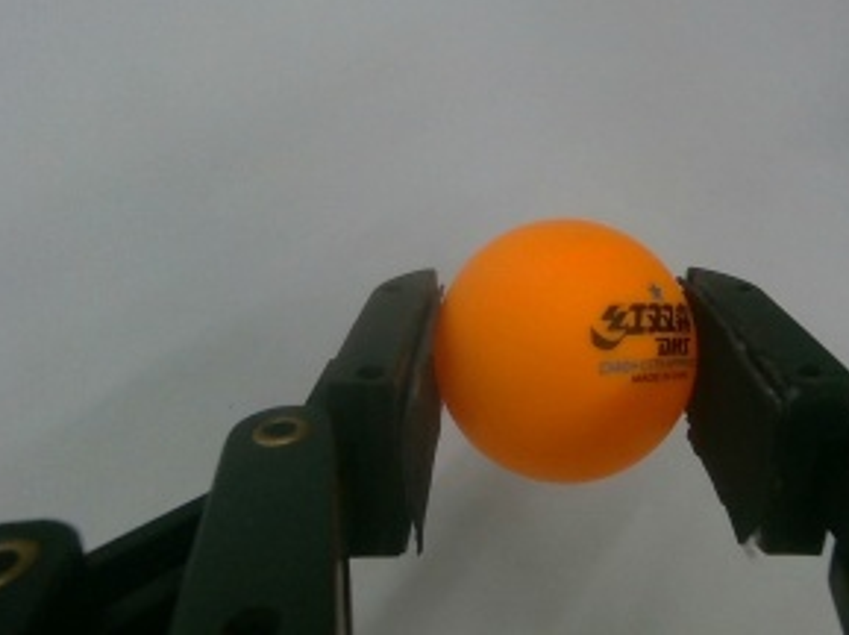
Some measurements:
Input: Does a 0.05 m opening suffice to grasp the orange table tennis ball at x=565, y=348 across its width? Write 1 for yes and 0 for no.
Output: 1
